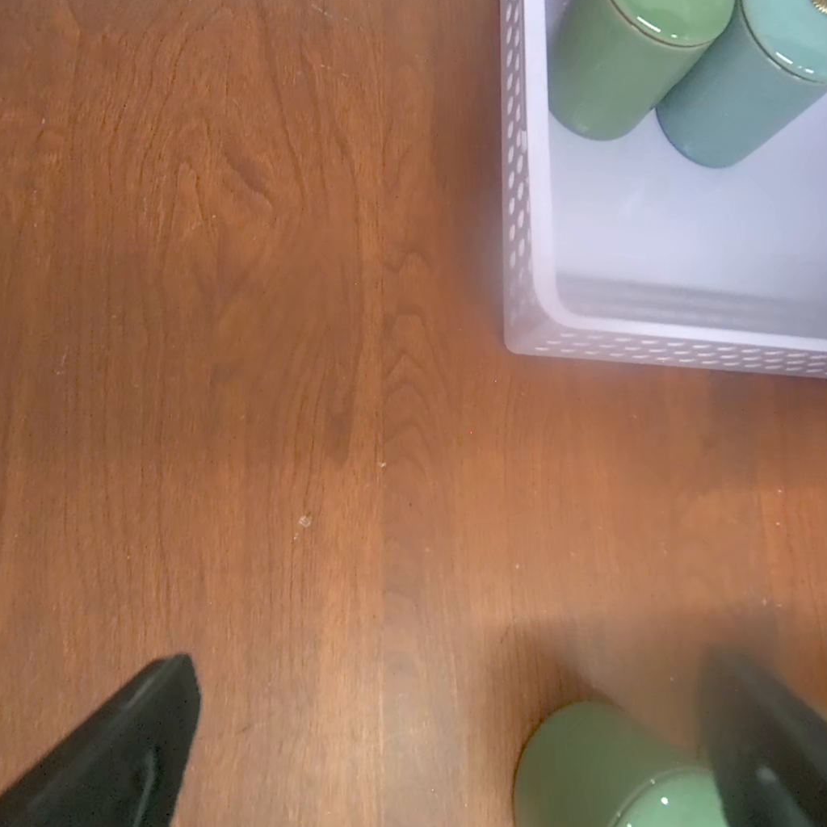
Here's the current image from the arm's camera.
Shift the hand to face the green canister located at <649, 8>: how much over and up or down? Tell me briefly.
The offset is 3.8 inches to the right and 4.4 inches up.
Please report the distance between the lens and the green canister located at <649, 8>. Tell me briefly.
10.6 inches.
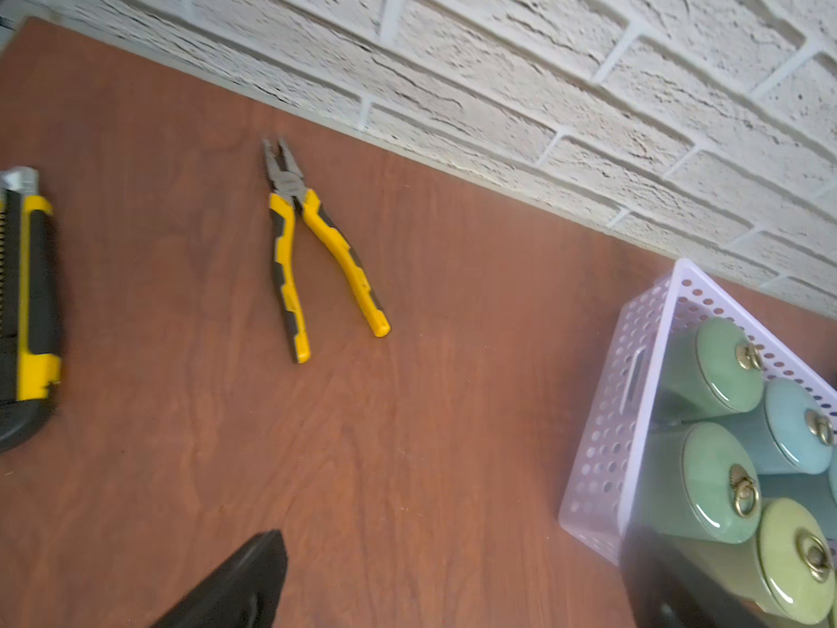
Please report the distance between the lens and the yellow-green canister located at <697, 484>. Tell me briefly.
10.3 inches.
